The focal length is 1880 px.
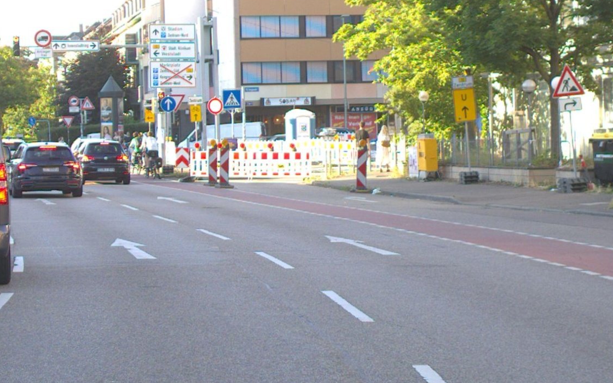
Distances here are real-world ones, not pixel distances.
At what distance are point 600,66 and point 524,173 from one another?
516 cm

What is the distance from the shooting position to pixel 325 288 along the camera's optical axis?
18500 millimetres

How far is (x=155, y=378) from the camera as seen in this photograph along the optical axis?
1163cm

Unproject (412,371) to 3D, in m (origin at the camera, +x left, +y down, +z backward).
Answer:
(-0.68, 1.14, -11.99)

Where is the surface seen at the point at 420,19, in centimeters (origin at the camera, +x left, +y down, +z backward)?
(-338, -510, -5597)

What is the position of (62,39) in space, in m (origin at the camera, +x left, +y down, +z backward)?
(9.92, -6.14, -76.05)

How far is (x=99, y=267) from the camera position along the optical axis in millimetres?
21299

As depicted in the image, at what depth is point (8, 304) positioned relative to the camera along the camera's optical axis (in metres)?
16.6

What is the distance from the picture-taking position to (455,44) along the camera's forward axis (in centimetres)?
5656

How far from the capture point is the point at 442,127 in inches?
2511

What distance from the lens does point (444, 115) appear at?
6294 cm

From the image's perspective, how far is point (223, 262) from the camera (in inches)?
871

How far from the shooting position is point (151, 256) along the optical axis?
76.4 feet
